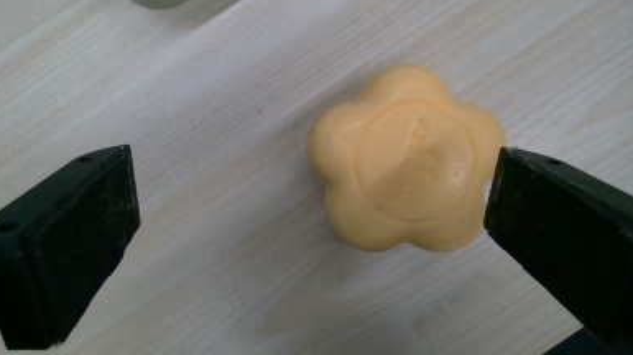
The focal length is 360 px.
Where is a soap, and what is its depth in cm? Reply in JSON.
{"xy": [405, 145], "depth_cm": 11.2}
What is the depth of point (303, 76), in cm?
14.9
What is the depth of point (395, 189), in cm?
11.1
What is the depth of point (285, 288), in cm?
14.6
